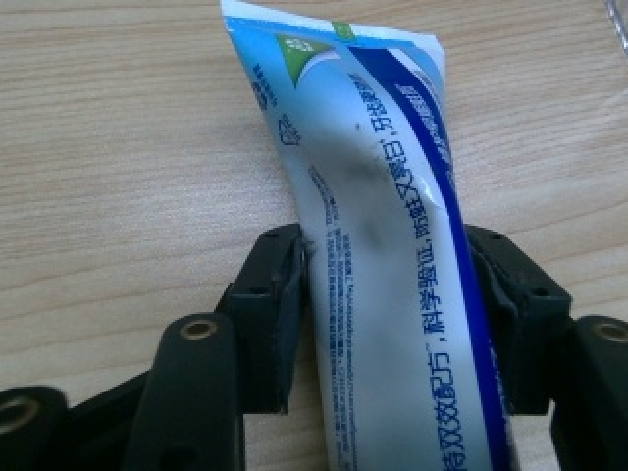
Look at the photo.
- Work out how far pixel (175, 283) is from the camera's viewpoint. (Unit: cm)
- It's 11.5 cm away.
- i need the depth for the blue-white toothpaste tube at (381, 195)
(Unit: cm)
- Approximately 6.8 cm.
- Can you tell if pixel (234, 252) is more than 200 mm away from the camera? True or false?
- false
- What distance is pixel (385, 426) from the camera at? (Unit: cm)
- Somewhere near 7.3 cm.
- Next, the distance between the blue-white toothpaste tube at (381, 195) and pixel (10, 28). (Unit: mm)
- About 143 mm, straight-line.
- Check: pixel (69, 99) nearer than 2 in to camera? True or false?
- false
